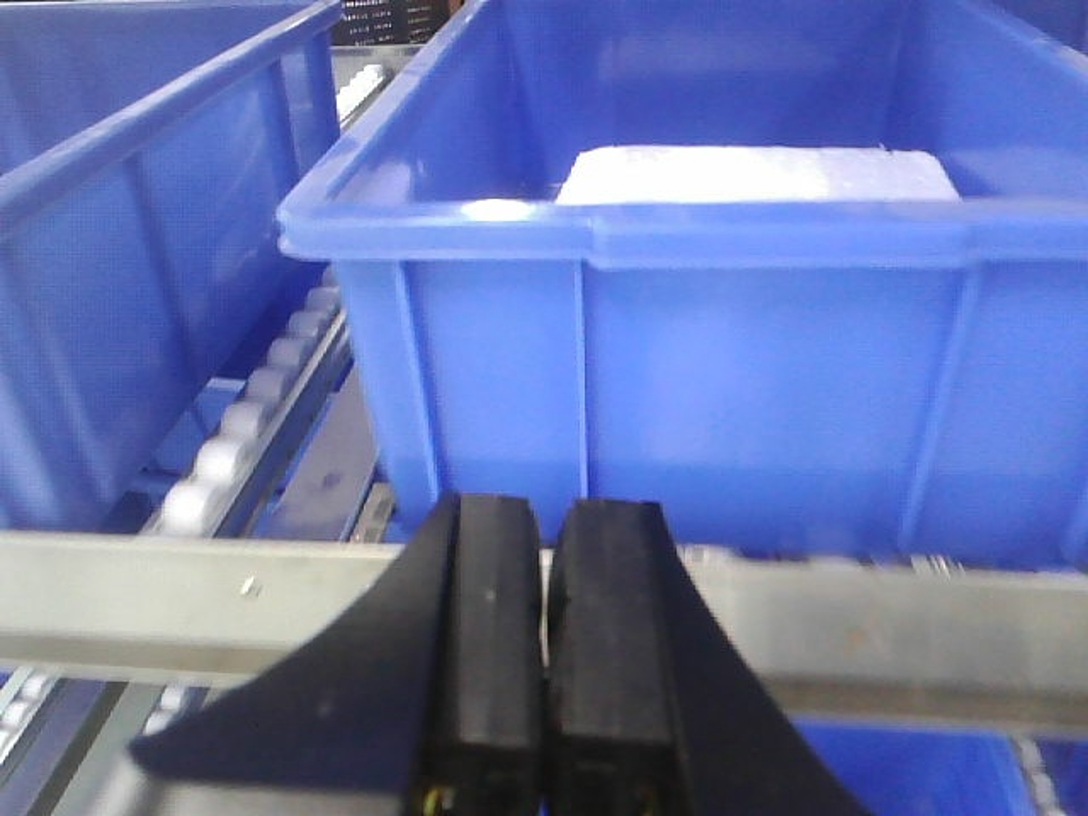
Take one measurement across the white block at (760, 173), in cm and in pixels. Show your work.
True size ~ 23.7 cm
Opposite edges: (568, 176), (944, 172)
Size in pixels = sqrt((944 - 568)**2 + (176 - 172)**2) = 376 px
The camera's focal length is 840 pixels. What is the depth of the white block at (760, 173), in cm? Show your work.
Depth = focal length * true size / size in pixels = 840 * 23.7 / 376 = 52.9 cm
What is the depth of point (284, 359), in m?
0.538
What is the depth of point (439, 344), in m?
0.339
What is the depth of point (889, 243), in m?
0.276
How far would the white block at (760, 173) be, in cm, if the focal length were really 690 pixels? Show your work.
Depth = focal length * true size / size in pixels = 690 * 23.7 / 376 = 43.5 cm
